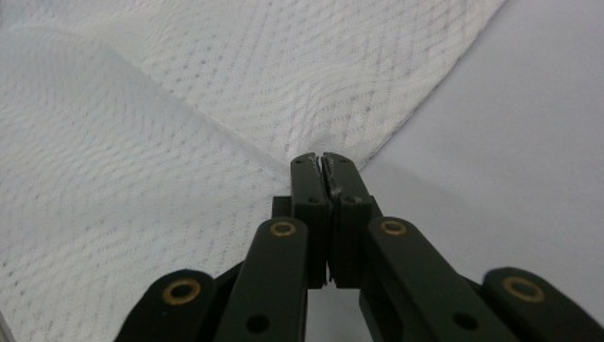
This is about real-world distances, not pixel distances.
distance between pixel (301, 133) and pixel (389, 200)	4cm
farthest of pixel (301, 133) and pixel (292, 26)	pixel (292, 26)
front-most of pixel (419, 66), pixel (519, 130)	pixel (519, 130)
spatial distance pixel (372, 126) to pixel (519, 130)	5cm
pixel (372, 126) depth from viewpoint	11cm
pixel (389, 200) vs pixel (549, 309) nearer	pixel (549, 309)
